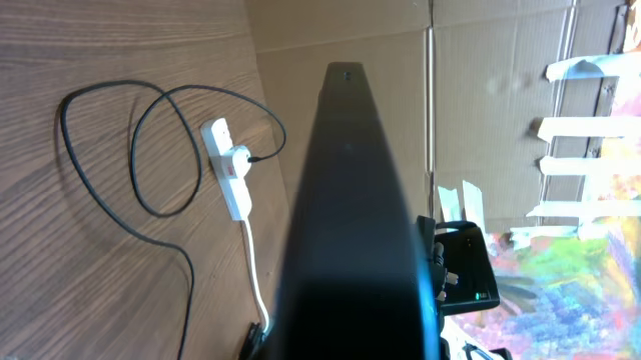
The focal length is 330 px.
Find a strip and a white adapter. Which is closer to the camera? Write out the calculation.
Strip: at (619, 65), depth ≈ 75.8 cm
White adapter: at (227, 155), depth ≈ 58.1 cm
Comparison: 58.1 < 75.8
Closer to the camera: white adapter
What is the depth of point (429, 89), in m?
0.838
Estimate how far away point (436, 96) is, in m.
0.844
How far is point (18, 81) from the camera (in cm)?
28.3
